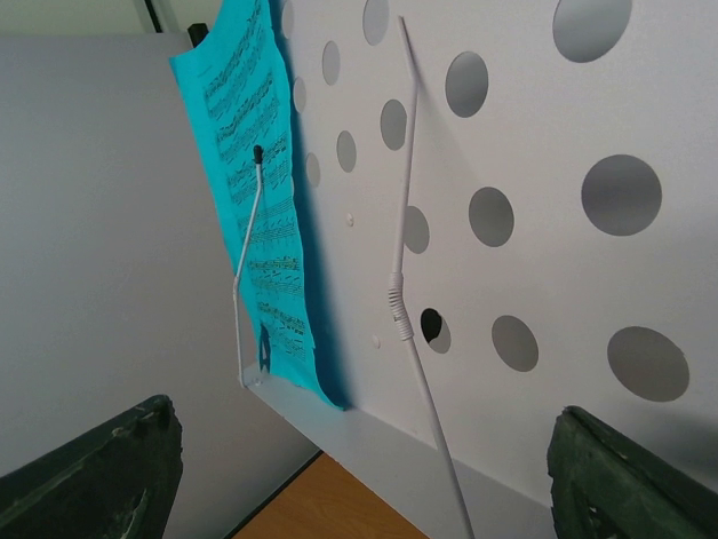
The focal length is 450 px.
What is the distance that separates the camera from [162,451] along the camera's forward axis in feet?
0.29

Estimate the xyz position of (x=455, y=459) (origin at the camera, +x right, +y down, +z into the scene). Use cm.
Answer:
(4.3, 8.4, 19.7)

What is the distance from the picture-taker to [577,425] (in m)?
0.09

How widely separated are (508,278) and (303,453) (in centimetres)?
103.7

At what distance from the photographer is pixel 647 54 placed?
96 millimetres

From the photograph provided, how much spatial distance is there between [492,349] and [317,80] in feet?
0.53

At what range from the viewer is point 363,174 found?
8.34 inches

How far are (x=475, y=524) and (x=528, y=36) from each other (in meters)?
0.16

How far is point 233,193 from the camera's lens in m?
0.41

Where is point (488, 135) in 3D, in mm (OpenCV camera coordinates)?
(41, -42, 140)

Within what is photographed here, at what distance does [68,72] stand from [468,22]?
2.716 ft

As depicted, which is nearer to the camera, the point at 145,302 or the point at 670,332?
the point at 670,332

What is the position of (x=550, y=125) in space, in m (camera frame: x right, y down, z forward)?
(0.052, -0.039, 0.120)

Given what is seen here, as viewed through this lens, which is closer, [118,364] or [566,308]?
[566,308]

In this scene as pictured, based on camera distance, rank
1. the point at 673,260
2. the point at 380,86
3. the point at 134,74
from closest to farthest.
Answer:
the point at 673,260 < the point at 380,86 < the point at 134,74

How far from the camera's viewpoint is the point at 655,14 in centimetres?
9.4

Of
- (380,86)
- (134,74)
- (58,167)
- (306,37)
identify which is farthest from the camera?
(134,74)

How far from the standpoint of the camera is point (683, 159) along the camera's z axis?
0.09 metres

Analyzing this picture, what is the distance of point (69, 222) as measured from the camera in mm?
731

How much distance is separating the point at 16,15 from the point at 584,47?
991mm

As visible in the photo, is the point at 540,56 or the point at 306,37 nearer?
the point at 540,56

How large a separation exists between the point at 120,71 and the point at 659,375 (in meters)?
0.93

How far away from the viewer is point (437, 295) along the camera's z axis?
18.5 centimetres
